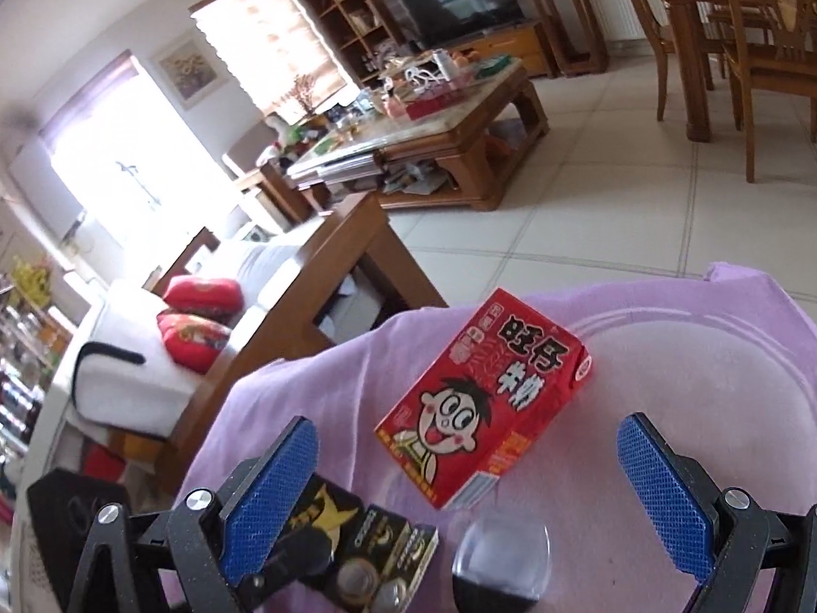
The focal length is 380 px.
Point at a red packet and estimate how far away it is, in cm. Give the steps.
Pixel: (503, 378)
Opposite edges: (414, 481), (552, 322)
Span in the image = √((552 - 414)² + (481 - 322)²) = 211 px
True span ≈ 8.9 cm
Depth = focal length · true span / span in the image = 380 · 8.9 / 211 = 16.0 cm
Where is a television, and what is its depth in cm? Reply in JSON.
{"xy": [436, 1], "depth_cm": 240.9}
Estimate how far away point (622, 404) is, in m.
0.155
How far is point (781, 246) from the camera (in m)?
0.877
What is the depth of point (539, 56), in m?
2.347
